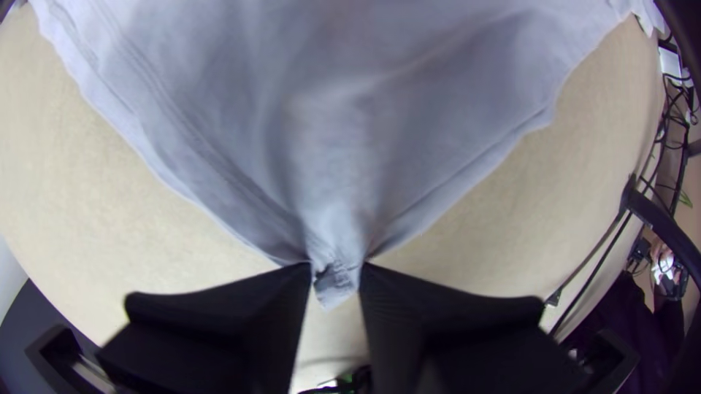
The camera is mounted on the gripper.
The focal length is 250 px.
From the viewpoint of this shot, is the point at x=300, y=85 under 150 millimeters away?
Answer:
yes
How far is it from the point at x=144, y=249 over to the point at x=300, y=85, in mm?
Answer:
approximately 107 millimeters
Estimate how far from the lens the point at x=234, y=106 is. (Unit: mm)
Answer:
approximately 78 millimeters
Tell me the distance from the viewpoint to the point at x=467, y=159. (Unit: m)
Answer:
approximately 0.095 meters
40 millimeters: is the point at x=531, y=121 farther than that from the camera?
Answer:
yes
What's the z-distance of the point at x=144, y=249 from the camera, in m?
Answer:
approximately 0.098 meters
